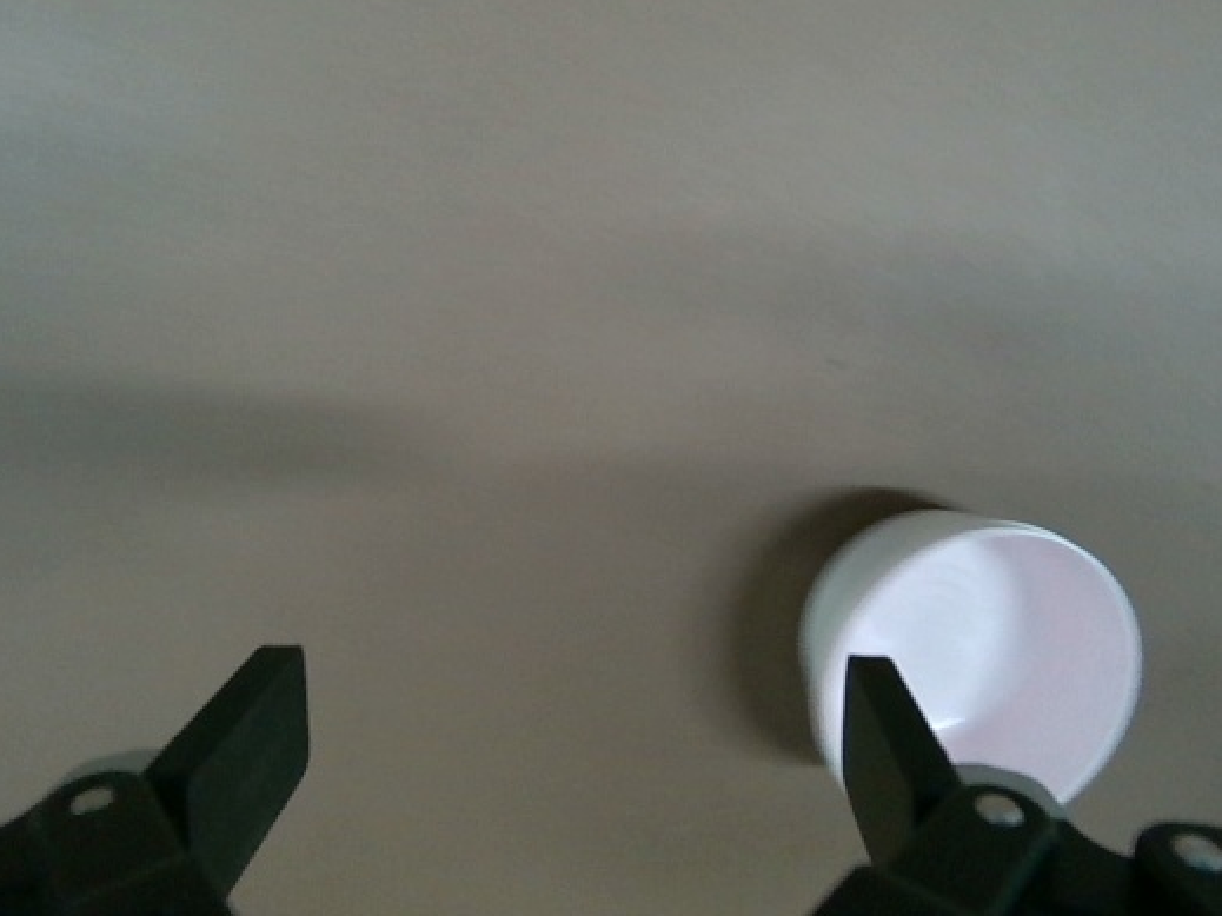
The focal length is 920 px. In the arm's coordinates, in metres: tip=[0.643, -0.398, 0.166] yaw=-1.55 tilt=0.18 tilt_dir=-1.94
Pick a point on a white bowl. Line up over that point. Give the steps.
White bowl: pixel (1011, 632)
Where the gripper would land: (527, 468)
Offset right in the picture ≈ 0.182 m
Offset up in the picture ≈ -0.075 m
Picture right, in the arm's axes = (cos(yaw), sin(yaw)) = (cos(-1.55), sin(-1.55)) = (0.021, -1.000)
Picture up, in the arm's axes = (-sin(yaw), cos(yaw)) = (1.000, 0.021)
Move = offset right × picture right + offset up × picture up = 0.182 × (0.021, -1.000) + (-0.075) × (1.000, 0.021) = (-0.071, -0.184) m
Goal = tip + move = (0.643, -0.398) + (-0.071, -0.184) = (0.572, -0.582) m
Distance to move = √((-0.071)² + (-0.184)²) = 0.197 m
Already lined up (within 0.02 m)? 0.197 ≥ 0.02, so no
